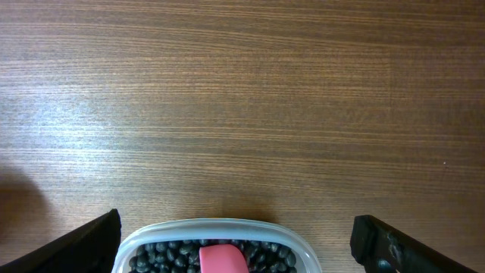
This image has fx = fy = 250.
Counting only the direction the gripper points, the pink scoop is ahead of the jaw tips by 0.058 metres.
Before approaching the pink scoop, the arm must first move 0.013 metres to the left and 0.092 metres down.
